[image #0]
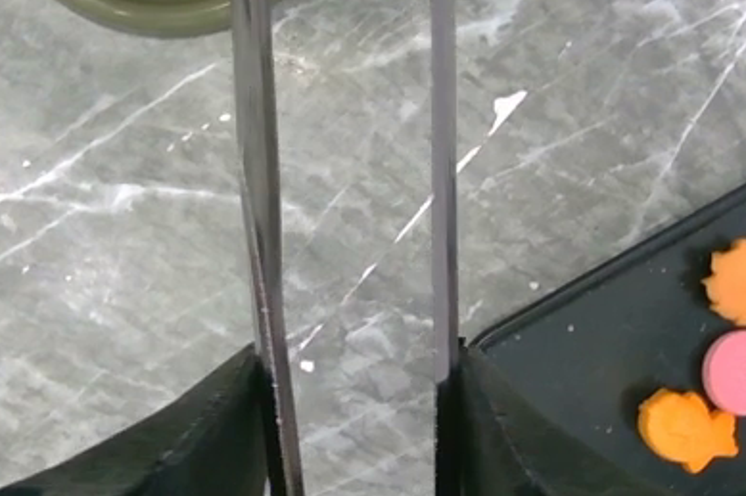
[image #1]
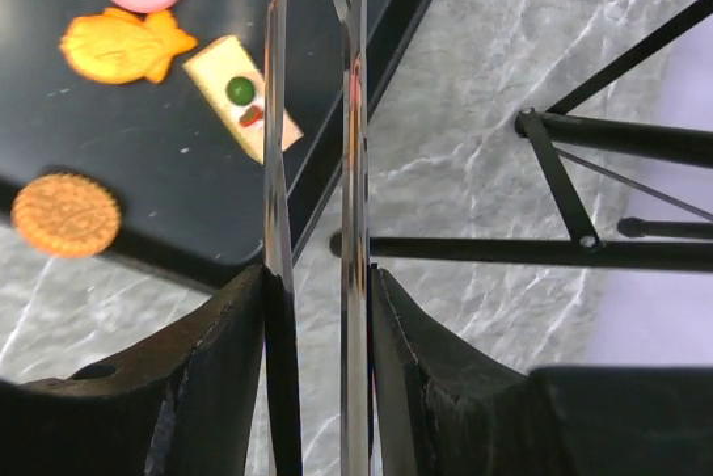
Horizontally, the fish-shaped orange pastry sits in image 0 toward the right.
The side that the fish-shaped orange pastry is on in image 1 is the left.
